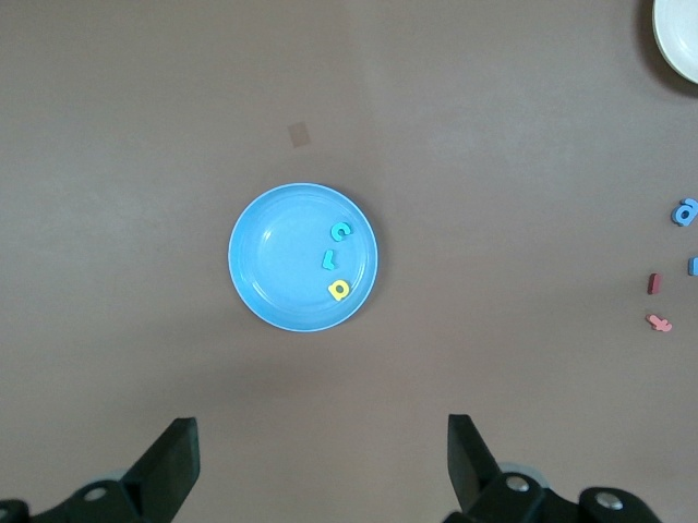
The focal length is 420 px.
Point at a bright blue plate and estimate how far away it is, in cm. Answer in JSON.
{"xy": [279, 262], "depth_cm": 57.3}
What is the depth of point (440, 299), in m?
0.58
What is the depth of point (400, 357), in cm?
59.3
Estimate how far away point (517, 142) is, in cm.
55.0
